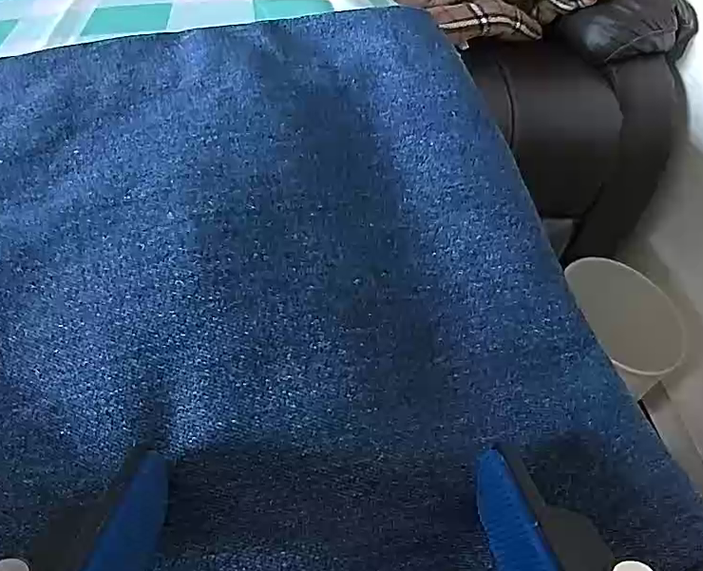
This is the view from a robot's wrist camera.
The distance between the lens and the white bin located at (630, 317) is 88.2 cm.
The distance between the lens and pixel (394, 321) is 13.5 cm.
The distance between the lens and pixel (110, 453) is 10.9 cm.
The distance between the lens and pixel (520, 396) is 12.6 cm.
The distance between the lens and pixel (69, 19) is 34.1 cm.
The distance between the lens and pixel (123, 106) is 17.5 cm.
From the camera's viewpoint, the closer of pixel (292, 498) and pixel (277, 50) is pixel (292, 498).
